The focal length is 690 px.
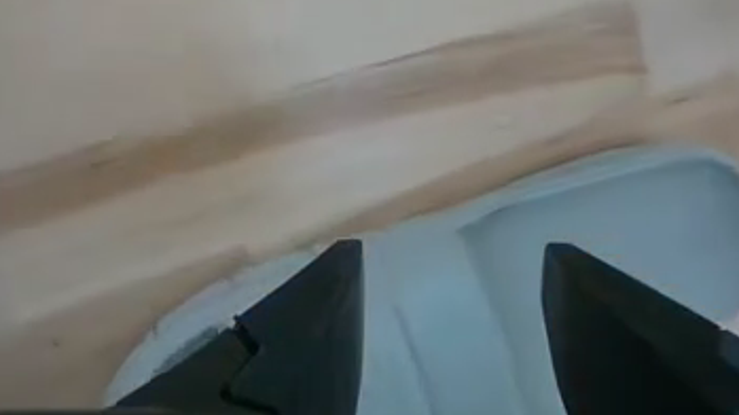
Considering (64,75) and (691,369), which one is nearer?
(691,369)

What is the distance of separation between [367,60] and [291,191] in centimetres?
5.1

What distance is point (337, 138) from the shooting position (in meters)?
0.232

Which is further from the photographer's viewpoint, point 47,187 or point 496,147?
point 496,147

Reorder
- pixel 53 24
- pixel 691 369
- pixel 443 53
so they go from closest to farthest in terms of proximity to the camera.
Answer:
pixel 691 369 → pixel 53 24 → pixel 443 53

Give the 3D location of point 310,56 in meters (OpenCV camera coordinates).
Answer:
(-0.019, -0.050, 0.222)

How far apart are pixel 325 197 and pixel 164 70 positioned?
0.066 metres

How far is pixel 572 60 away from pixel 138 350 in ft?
0.605

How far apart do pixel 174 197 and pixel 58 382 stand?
66 mm

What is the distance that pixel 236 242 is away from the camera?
22.7cm

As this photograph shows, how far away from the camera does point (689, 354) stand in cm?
6.9

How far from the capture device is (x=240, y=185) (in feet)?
0.734

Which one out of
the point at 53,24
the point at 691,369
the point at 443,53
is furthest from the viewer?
the point at 443,53

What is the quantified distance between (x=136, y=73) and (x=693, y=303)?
0.222m

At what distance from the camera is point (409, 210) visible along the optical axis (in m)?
0.247

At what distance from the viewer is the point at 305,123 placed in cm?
22.7

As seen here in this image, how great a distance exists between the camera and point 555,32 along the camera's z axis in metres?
0.252

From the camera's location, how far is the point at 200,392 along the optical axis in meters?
0.063

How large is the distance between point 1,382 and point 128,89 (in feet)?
0.311

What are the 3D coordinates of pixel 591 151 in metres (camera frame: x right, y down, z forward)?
(0.089, -0.023, 0.269)

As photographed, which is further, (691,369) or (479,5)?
(479,5)

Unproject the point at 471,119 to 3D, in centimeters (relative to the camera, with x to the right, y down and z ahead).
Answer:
(3.7, -3.2, 24.8)

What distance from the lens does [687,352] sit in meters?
0.069
